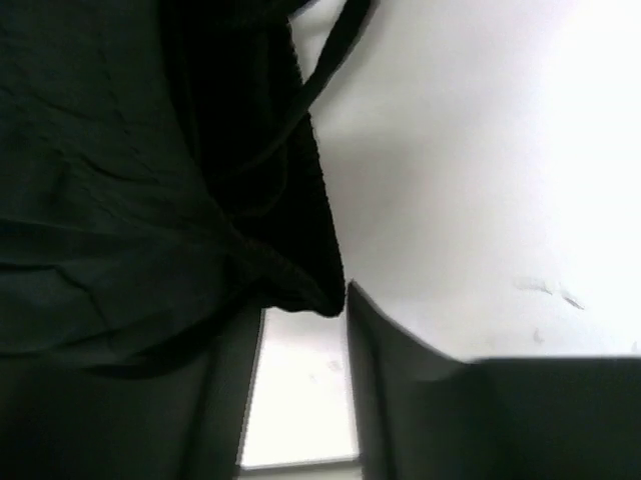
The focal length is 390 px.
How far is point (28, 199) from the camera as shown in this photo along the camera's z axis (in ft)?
0.45

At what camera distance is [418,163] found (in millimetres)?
134

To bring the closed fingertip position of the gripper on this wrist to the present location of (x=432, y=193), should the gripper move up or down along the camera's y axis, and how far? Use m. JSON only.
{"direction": "up", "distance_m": 0.035}

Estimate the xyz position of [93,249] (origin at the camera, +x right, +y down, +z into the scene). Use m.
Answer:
(-0.088, 0.001, 0.152)

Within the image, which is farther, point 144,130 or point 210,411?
point 144,130

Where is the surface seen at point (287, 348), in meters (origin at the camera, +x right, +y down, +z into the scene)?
(-0.017, 0.052, 0.198)

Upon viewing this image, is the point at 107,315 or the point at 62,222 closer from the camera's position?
the point at 62,222

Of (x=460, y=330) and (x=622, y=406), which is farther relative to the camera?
(x=460, y=330)

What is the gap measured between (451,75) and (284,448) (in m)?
0.25

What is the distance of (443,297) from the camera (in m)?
0.17

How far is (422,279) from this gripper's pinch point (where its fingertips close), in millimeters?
52

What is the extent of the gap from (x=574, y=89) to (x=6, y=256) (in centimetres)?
21.1

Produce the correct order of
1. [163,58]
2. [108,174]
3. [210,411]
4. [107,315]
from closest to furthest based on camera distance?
[210,411] < [163,58] < [108,174] < [107,315]

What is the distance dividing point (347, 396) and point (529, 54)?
0.608 ft

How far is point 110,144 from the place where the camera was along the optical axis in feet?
0.39

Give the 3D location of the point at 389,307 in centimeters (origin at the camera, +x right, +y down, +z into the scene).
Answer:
(3.1, 2.8, 17.7)

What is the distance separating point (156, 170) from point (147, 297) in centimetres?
6.5

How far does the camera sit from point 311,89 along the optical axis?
0.381 feet

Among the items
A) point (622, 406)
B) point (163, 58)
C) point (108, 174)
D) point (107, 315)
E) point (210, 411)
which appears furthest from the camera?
point (107, 315)

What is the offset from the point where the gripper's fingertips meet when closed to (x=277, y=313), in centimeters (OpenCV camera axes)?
(-1.4, 1.5, 3.3)

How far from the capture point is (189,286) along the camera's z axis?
15.8 cm

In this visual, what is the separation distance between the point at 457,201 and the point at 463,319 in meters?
0.07

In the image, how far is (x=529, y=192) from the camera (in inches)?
5.46

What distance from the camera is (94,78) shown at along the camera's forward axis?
0.11 metres

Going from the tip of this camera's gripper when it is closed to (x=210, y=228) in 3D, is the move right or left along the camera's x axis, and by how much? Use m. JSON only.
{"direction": "left", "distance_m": 0.030}

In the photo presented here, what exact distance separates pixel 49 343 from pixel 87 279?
0.171ft

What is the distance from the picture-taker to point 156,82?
104mm
